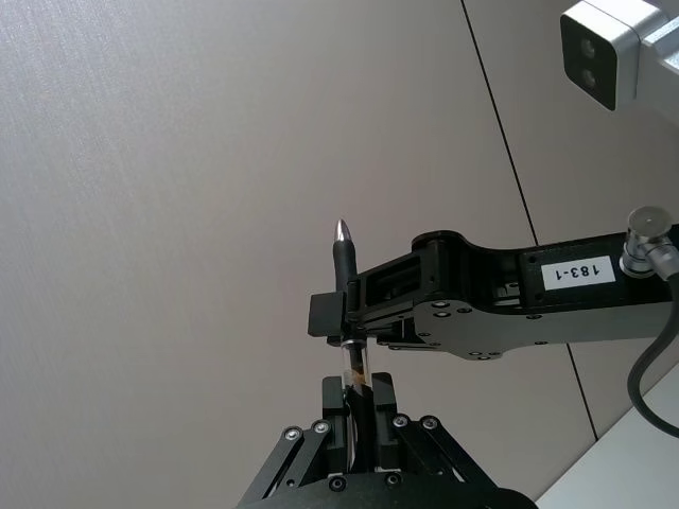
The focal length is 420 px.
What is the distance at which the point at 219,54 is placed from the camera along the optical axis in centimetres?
36.4

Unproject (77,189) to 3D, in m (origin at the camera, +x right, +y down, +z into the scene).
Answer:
(-0.196, -0.050, 0.311)

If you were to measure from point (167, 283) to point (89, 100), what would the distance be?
15.2cm

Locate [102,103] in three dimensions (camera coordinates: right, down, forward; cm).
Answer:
(-18.3, -11.8, 32.0)

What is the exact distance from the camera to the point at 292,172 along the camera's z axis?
1.283ft

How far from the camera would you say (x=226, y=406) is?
354mm

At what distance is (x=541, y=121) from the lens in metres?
0.552

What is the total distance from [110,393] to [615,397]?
65.3cm

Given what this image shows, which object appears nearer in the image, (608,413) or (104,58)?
(104,58)

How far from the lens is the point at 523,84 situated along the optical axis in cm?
53.4

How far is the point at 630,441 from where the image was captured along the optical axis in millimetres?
509

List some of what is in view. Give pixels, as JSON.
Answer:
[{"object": "pen", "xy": [343, 255]}]

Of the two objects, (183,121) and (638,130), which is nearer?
(183,121)

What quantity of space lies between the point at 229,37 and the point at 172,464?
0.366 meters

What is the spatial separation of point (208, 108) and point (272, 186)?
8.4 centimetres

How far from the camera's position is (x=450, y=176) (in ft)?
1.589

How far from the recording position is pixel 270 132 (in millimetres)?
380
